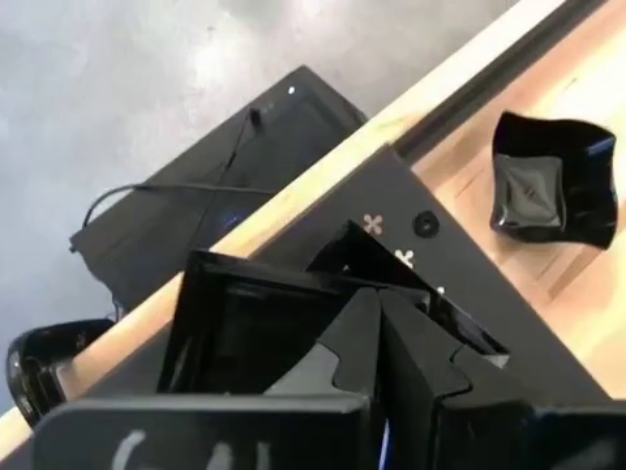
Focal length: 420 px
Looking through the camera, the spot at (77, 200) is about 116.4 cm away.
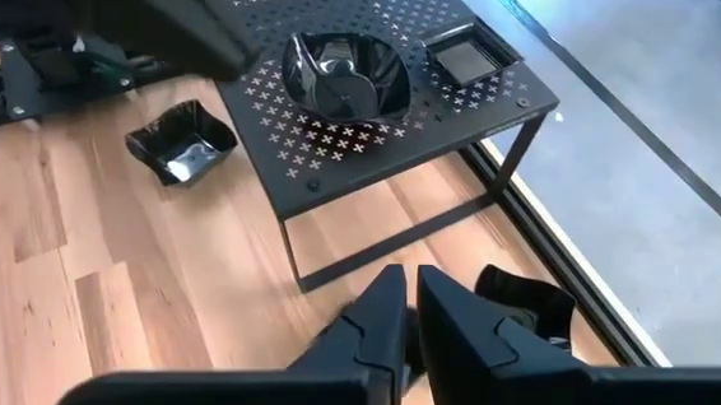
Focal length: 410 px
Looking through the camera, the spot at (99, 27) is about 10.2 cm away.
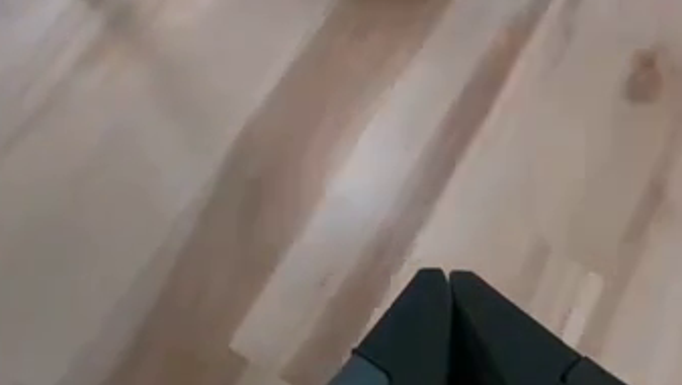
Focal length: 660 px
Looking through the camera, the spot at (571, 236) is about 30.4 cm away.
